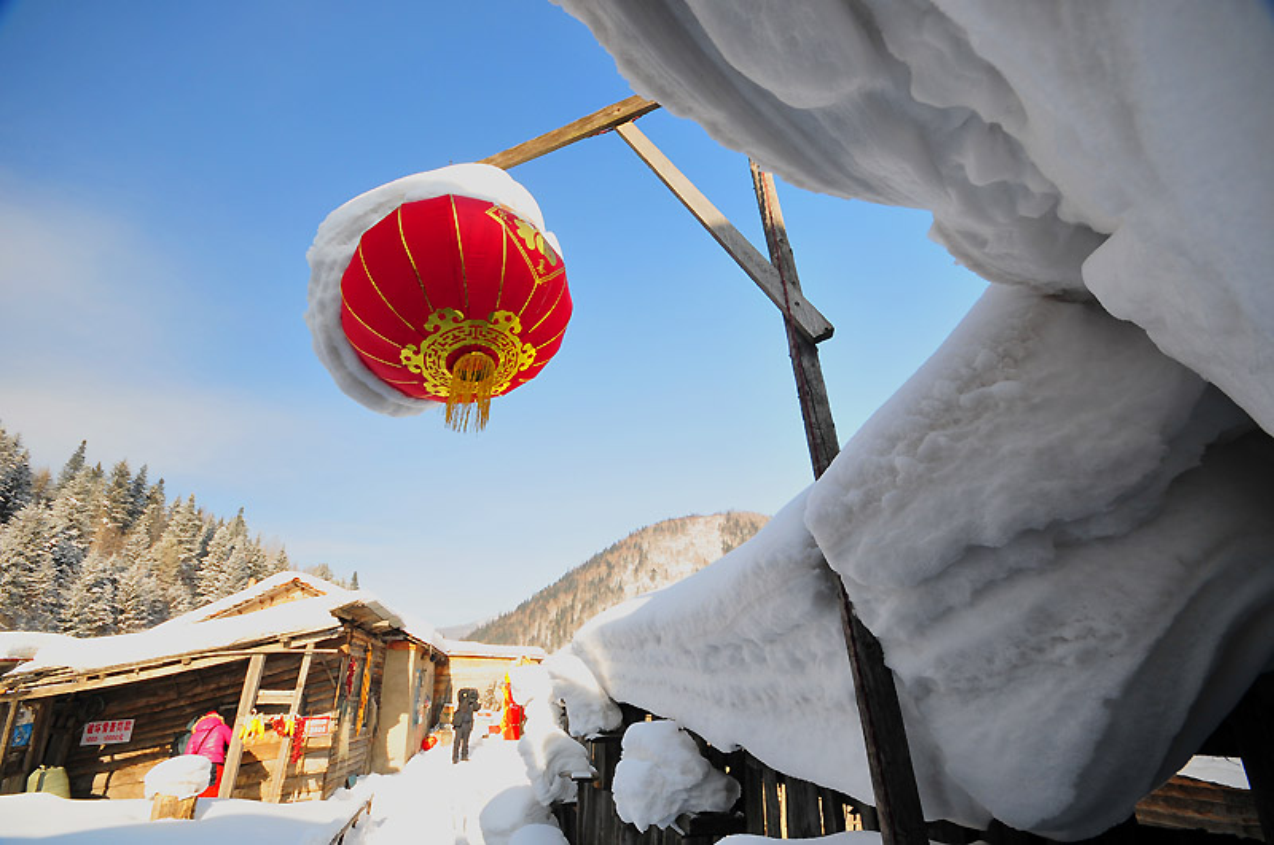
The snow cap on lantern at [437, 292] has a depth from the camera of 7 ft.
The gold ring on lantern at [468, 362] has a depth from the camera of 7 ft.
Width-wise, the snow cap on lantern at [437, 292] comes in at 3 ft.
